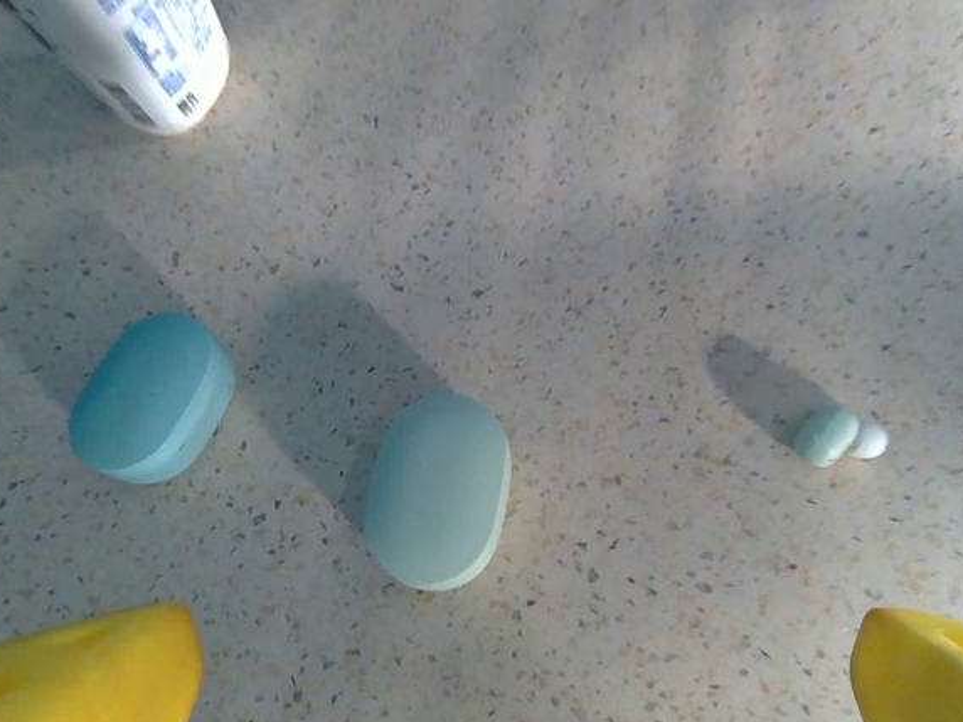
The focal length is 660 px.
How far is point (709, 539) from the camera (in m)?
0.206
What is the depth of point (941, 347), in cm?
22.1
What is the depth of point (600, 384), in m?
0.229
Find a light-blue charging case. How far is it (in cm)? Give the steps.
Location: (148, 411)
Opposite edges: (106, 473), (203, 327)
Size in the image = √((203 − 106)² + (473 − 327)²) = 175 px
True size ≈ 5.7 cm
Depth = focal length × true size ÷ size in the image = 660 × 5.7 ÷ 175 = 21.5 cm
